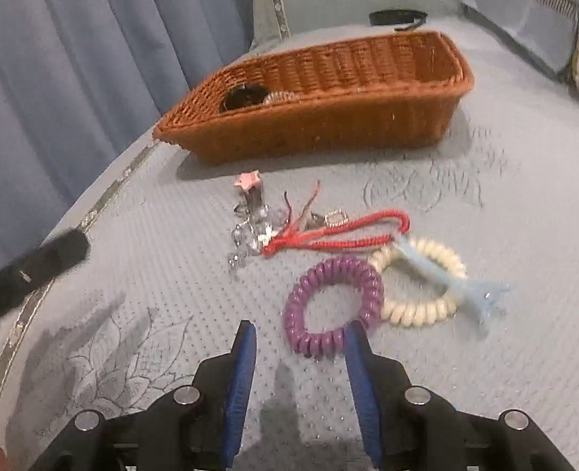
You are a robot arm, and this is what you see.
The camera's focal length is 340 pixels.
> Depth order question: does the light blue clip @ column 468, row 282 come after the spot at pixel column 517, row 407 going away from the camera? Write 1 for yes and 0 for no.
1
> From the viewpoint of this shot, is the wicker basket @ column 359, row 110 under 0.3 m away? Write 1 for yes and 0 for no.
1
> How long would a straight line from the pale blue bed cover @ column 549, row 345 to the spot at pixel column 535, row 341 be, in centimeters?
~0.8 cm
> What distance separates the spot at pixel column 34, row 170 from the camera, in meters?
~0.460 m
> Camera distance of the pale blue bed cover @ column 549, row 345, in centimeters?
~11.8 cm
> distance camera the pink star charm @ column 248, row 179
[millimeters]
~270 mm
